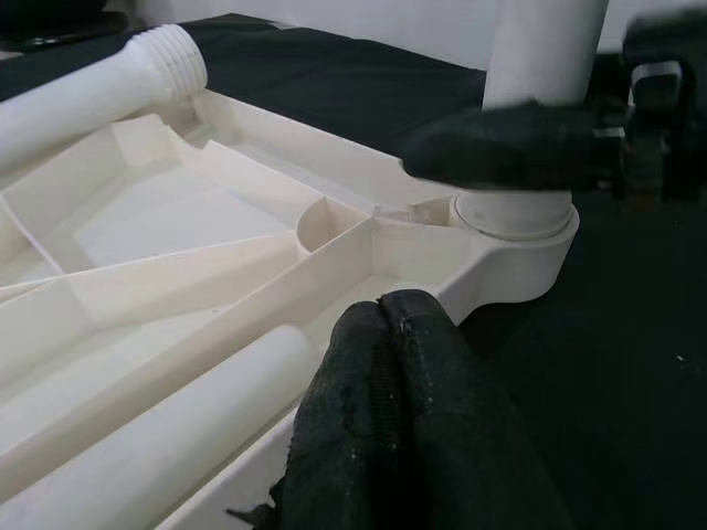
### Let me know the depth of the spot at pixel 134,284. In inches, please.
Somewhere near 7.8in.

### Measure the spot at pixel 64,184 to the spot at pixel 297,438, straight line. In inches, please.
11.2in or so.

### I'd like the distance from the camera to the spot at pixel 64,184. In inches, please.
10.9in, roughly.

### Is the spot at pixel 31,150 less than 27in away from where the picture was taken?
yes

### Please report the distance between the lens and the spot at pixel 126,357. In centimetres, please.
I'd say 18.5cm.

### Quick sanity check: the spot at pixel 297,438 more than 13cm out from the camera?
no

